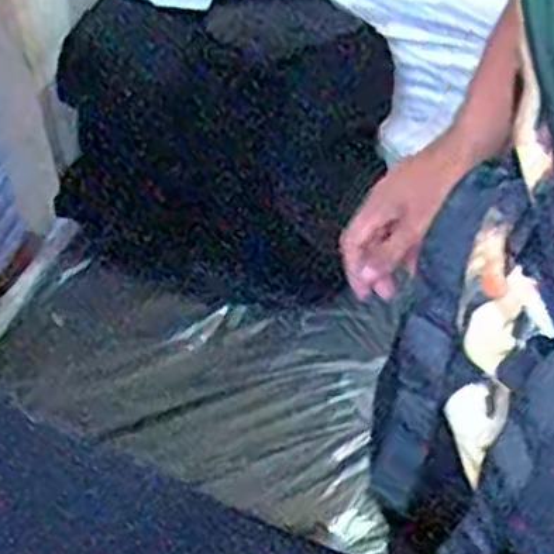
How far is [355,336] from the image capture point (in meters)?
1.470

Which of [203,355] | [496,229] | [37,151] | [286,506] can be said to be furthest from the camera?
[37,151]

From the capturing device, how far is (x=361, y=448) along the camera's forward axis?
1.358 metres

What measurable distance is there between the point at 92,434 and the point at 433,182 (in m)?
0.840

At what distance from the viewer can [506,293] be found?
475 millimetres

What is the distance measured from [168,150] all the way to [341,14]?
33.5 cm

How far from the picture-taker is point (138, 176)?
1553 mm

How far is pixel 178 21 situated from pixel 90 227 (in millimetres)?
346

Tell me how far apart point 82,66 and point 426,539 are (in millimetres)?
1127

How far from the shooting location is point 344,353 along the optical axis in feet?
4.782

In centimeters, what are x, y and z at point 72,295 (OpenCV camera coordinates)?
(-32.4, 3.0, 154.8)

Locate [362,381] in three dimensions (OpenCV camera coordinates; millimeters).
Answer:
(127, 155, 1429)

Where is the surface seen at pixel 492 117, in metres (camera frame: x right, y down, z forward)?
(0.144, -0.105, 0.652)

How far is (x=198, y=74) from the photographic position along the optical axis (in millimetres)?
1520

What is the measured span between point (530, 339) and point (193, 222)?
1.124 m

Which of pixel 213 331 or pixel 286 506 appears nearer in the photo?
pixel 286 506

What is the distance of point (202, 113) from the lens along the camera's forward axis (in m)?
1.524

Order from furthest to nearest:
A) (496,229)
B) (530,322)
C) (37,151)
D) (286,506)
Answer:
1. (37,151)
2. (286,506)
3. (496,229)
4. (530,322)

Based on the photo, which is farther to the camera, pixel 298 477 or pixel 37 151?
pixel 37 151

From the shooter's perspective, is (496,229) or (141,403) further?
(141,403)

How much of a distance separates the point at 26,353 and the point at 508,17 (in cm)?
105.5

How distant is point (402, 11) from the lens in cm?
147.0

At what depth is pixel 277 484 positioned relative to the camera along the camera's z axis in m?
1.325
